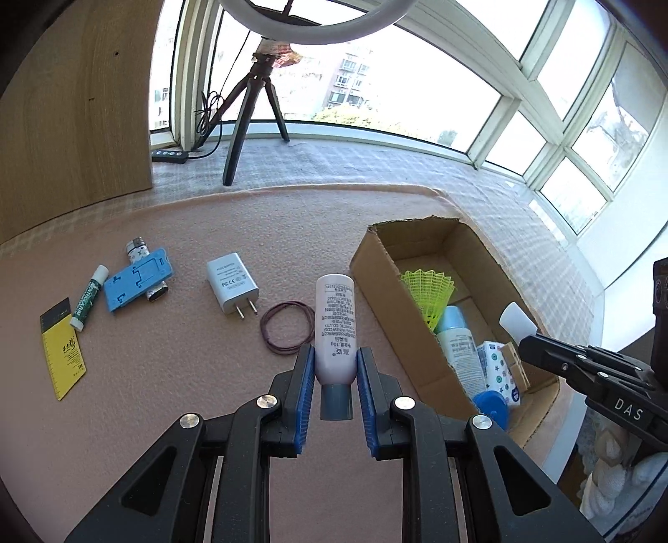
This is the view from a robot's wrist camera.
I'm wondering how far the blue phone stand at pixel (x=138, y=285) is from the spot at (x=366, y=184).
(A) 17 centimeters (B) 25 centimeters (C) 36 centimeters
(C)
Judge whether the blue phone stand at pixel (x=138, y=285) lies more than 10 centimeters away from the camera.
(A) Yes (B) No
(A)
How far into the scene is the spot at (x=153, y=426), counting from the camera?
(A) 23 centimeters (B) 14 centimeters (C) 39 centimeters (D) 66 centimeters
(B)
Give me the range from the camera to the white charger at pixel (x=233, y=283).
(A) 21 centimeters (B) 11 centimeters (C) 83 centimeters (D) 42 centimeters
(A)
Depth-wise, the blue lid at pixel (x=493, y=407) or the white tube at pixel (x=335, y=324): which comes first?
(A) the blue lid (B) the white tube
(B)
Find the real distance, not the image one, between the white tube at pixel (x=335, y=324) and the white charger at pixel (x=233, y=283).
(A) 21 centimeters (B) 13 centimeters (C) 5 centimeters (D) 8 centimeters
(B)
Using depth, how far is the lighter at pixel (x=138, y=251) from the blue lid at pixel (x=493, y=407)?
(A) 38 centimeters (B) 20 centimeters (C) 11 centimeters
(A)
